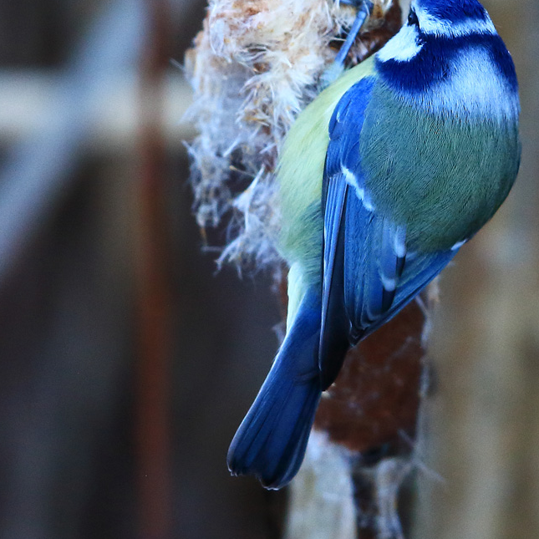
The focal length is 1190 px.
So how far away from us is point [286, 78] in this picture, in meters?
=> About 0.258 m
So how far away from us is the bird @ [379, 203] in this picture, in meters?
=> About 0.252 m
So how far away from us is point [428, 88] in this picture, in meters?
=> About 0.242 m
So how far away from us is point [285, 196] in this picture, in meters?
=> About 0.271 m
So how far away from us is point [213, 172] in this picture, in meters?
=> About 0.288 m
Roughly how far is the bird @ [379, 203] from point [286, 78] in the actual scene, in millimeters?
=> About 34 mm
